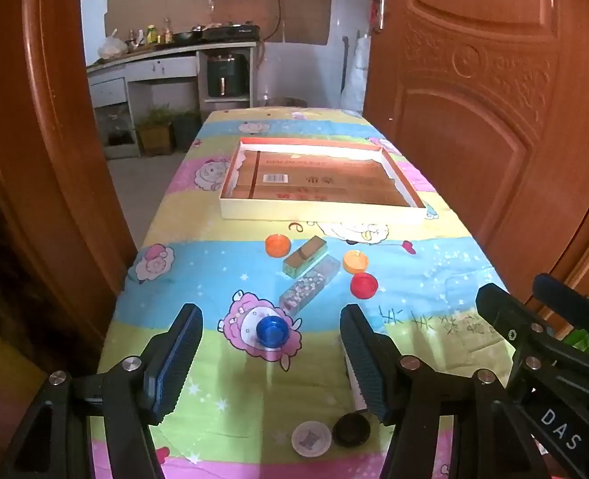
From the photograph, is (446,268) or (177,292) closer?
(177,292)

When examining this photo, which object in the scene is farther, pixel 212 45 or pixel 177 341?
pixel 212 45

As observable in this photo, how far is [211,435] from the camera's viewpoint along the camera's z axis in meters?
0.171

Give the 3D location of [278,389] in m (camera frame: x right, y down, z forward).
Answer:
(-0.012, 0.128, 0.209)

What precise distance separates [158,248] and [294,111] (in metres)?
0.651

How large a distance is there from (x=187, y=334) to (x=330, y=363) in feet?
0.576

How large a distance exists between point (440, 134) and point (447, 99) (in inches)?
4.28

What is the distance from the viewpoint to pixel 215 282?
28.9cm

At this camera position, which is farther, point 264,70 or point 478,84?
point 264,70

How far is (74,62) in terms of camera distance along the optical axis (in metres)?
0.141

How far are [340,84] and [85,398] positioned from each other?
2.289 m

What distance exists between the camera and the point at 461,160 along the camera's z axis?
625 millimetres

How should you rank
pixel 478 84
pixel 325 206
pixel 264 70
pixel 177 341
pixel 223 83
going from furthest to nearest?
pixel 264 70 → pixel 223 83 → pixel 478 84 → pixel 325 206 → pixel 177 341

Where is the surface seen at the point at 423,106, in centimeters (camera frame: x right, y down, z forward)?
(39.5, -39.6, 68.9)

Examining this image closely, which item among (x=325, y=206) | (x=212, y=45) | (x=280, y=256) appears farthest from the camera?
(x=212, y=45)

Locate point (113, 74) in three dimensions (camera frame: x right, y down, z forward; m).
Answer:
(-1.147, -1.074, 1.232)

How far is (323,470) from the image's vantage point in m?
0.156

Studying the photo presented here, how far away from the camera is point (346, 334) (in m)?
0.107

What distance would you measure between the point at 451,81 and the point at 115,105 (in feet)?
6.441

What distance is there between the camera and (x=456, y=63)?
1.695ft

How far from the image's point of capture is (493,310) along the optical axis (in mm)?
116

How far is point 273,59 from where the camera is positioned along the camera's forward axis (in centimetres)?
173.8

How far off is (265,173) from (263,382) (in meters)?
0.354
